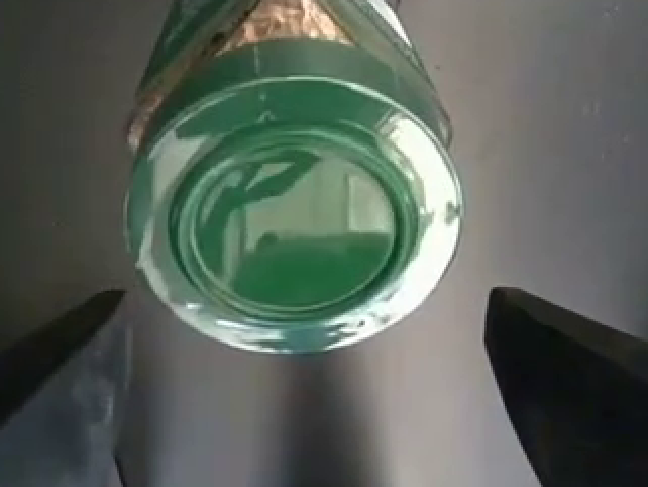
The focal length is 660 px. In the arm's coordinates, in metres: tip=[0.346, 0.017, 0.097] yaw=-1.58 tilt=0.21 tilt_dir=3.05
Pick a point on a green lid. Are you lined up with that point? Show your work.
Green lid: pixel (291, 219)
Going straight down, the gripper lands at: (298, 93)
Gap right in the image ≈ -0.005 m
Gap up in the image ≈ 0.026 m (as if seen from straight overhead; perspective puts the point's pixel below the landing spot)
Image right, in the arm's axes = (cos(yaw), sin(yaw)) = (cos(-1.58), sin(-1.58)) = (-0.009, -1.000)
Image up, in the arm's axes = (-sin(yaw), cos(yaw)) = (1.000, -0.009)
Move = gap right * image right + gap up * image up = -0.005 * (-0.009, -1.000) + 0.026 * (1.000, -0.009) = (0.026, 0.005) m
Target = tip + move = (0.346, 0.017) + (0.026, 0.005) = (0.372, 0.022) m
Distance to move = sqrt(0.026^2 + 0.005^2) = 0.026 m
Lined up (within 0.02 m)? 0.026 >= 0.02, so no
